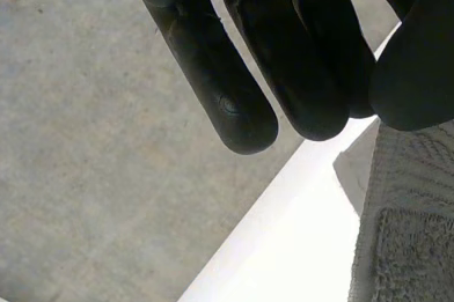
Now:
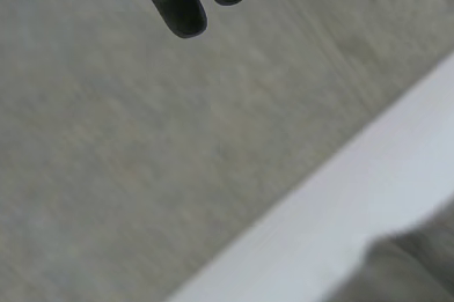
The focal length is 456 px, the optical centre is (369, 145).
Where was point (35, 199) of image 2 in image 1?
[82, 190]
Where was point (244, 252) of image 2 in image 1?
[269, 204]
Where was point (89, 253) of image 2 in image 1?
[138, 228]
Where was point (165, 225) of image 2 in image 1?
[196, 193]
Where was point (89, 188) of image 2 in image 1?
[124, 173]
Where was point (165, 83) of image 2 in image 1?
[167, 69]
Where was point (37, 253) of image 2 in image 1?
[95, 235]
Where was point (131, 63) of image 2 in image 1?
[134, 57]
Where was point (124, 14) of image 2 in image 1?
[117, 14]
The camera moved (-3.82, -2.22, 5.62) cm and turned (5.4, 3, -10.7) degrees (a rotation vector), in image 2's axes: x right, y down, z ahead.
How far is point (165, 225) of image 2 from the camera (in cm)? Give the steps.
In image 1: (196, 193)
Lens distortion: small
Corrected for the turn = (196, 193) rotated by (-5.4, -3, 10.7) degrees = (156, 202)
Parallax in y = 202 − 225 = -23 px
Pixels from centre = 202 − 145 = 57 px
Depth = (focal length × move down − pixels from centre × move ahead) / parallax = (456 × (-2.22) − 57 × 5.62) / (-23) = (-1012.32 − 320.34) / (-23) = -1332.66 / (-23) = 57.9 cm
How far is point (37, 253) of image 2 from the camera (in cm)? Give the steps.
In image 1: (95, 235)
Lens distortion: small
Corrected for the turn = (95, 235) rotated by (-5.4, -3, 10.7) degrees = (39, 226)
Parallax in y = 226 − 253 = -27 px
Pixels from centre = 226 − 145 = 81 px
Depth = (focal length × move down − pixels from centre × move ahead) / parallax = (456 × (-2.22) − 81 × 5.62) / (-27) = (-1012.32 − 455.22) / (-27) = -1467.54 / (-27) = 54.4 cm
